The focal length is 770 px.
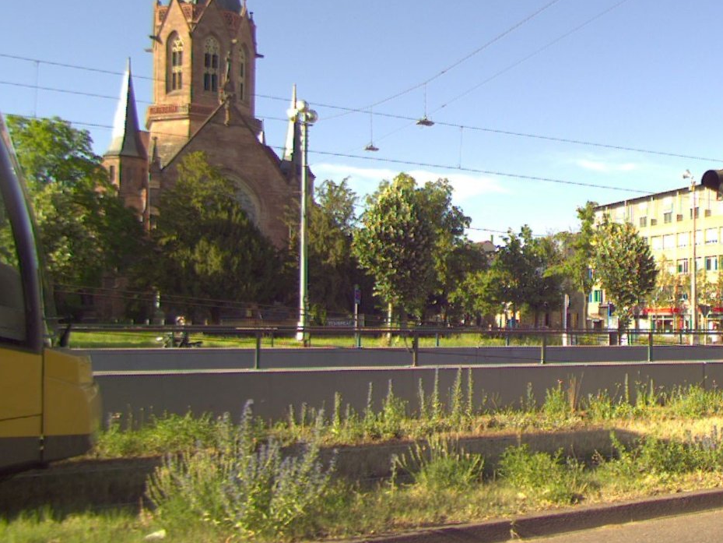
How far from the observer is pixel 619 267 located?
40.9 metres

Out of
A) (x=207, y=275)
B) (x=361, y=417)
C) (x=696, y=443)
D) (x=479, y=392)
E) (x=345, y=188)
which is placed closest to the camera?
(x=696, y=443)

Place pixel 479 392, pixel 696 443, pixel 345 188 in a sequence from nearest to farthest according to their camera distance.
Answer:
pixel 696 443
pixel 479 392
pixel 345 188

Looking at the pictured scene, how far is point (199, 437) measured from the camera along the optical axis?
26.7 ft

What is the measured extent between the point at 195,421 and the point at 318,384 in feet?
5.63

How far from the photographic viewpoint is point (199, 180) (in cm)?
7411

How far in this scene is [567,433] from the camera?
26.2 ft

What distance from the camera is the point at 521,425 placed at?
29.7 ft

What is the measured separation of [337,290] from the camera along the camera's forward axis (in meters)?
73.0

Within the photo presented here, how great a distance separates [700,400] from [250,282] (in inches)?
2271

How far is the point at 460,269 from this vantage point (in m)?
74.5

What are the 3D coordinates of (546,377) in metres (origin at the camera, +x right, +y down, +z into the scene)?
(2.61, 1.44, 10.55)

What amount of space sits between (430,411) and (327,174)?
6674 centimetres

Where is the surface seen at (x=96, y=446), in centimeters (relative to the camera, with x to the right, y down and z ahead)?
(-245, 159, 784)

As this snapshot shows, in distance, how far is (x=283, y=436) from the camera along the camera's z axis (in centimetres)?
815

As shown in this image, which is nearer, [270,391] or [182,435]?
[182,435]

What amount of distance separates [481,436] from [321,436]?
1680mm

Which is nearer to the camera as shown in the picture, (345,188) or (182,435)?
(182,435)

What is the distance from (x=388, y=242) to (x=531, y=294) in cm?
3986

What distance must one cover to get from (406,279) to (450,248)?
116ft

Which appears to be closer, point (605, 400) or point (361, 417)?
point (361, 417)

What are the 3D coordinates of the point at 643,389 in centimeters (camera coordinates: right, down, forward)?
(430, 172, 1117)

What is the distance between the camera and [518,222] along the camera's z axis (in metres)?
75.6
